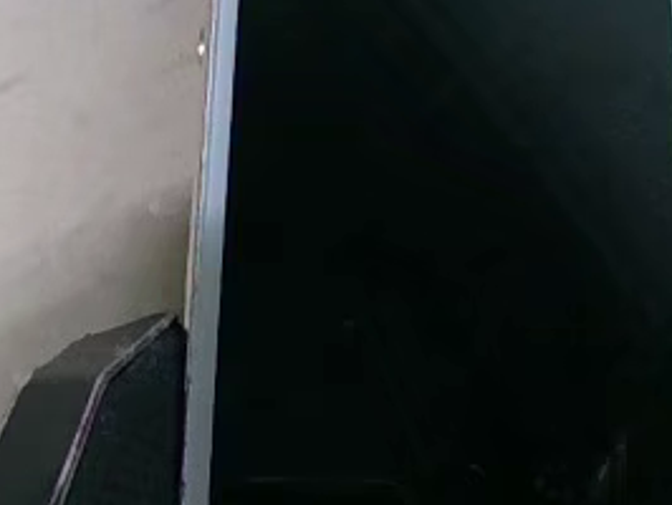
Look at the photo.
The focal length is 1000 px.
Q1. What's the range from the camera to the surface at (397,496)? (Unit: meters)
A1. 0.092 m

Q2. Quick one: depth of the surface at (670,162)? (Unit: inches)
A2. 4.2 in

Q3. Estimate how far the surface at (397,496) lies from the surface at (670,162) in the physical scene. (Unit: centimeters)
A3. 4.6 cm

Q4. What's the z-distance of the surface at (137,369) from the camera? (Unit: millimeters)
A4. 83 mm

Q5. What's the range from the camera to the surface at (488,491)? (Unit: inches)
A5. 3.6 in

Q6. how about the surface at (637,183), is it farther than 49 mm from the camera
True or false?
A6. true

